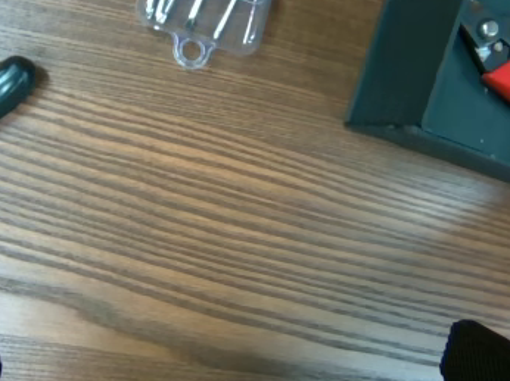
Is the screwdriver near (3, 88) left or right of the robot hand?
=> left
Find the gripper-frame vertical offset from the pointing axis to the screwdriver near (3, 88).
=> up by 0.2cm
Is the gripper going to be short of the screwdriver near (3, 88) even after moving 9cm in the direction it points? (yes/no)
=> yes
